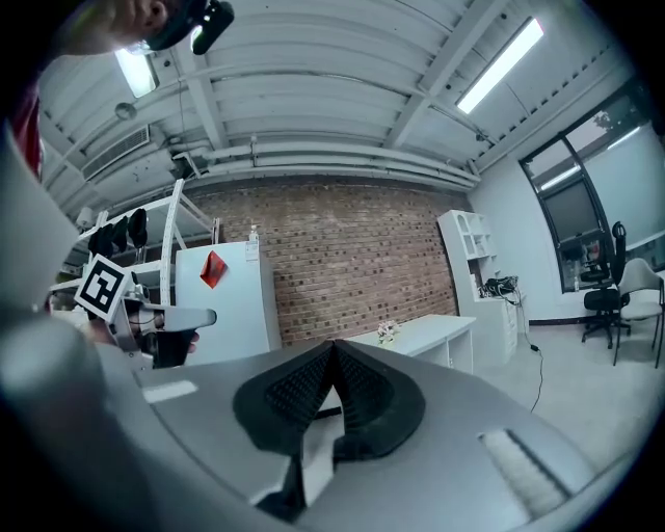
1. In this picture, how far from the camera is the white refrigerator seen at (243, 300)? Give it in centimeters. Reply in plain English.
The depth of the white refrigerator seen at (243, 300) is 70.6 centimeters.
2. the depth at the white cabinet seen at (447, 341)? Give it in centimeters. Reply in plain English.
By my estimate, the white cabinet seen at (447, 341) is 93.8 centimeters from the camera.
